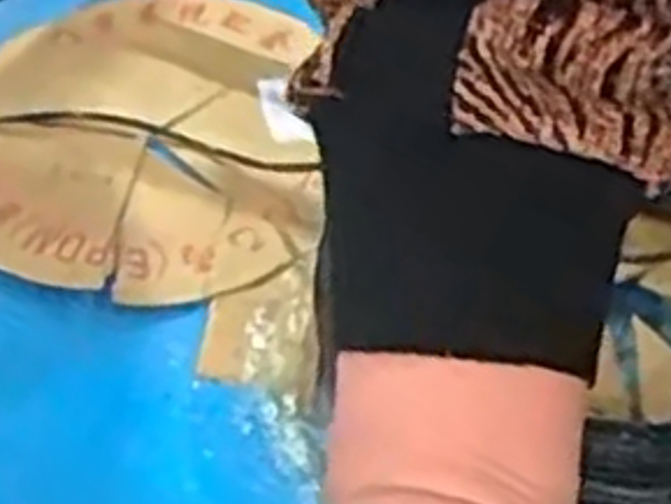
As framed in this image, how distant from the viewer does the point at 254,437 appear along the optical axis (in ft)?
3.79

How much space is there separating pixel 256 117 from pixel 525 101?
1.13 m

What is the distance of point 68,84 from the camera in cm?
145.1

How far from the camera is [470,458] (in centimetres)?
28.9

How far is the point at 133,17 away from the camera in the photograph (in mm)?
1530

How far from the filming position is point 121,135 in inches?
54.71

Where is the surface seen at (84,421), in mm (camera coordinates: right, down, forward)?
(-219, 148, 1165)

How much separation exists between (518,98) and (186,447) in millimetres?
883

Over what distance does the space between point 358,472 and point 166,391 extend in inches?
35.05

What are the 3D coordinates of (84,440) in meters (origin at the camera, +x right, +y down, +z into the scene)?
(-0.216, 0.162, 1.151)

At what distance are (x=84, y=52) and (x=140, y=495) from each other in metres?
0.58

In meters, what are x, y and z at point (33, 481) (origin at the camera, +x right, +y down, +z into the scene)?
(-0.254, 0.194, 1.122)

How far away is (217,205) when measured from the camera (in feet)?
4.37

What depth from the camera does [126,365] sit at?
1200 mm

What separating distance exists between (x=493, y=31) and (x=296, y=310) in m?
0.94

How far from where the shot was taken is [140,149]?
4.513 feet

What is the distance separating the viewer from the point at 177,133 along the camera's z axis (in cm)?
139.8
